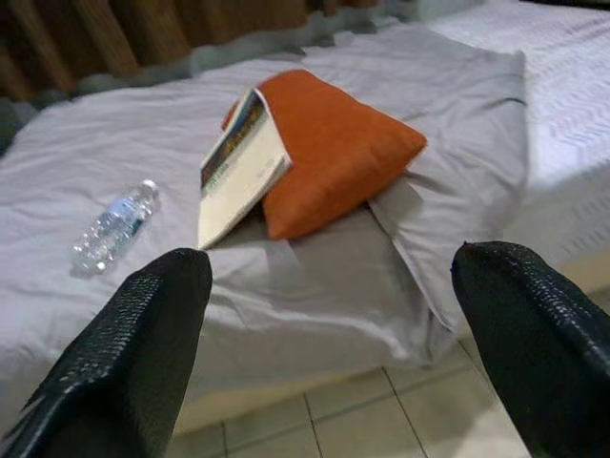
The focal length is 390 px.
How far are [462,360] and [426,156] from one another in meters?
0.52

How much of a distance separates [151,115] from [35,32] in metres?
0.38

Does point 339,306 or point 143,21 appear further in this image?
point 143,21

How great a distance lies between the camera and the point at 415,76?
90.1cm

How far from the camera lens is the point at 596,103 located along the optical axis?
27.35 inches

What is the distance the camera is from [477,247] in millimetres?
92

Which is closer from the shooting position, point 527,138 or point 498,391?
point 498,391

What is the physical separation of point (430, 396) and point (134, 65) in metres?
1.18

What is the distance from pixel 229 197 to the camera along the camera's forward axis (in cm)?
57.9

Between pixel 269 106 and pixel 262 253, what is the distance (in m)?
0.28

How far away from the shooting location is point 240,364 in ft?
1.88

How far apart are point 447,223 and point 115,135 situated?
0.81 metres

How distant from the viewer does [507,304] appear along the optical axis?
78 millimetres

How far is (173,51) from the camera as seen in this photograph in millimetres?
1142

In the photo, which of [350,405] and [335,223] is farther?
[350,405]

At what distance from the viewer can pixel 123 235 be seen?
608 millimetres

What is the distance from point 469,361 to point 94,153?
964 millimetres

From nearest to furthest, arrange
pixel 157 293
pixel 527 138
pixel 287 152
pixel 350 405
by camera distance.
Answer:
pixel 157 293 → pixel 287 152 → pixel 527 138 → pixel 350 405

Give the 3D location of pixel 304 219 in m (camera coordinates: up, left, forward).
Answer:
(0.009, 0.003, 0.490)

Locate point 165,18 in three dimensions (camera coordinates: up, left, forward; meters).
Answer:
(0.581, 0.395, 1.079)

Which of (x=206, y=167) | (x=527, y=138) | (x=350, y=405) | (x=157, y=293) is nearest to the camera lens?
(x=157, y=293)

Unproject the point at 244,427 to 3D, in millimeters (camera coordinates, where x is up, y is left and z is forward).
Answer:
(-431, 134, 829)

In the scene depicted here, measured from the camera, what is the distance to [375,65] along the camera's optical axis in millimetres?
1019
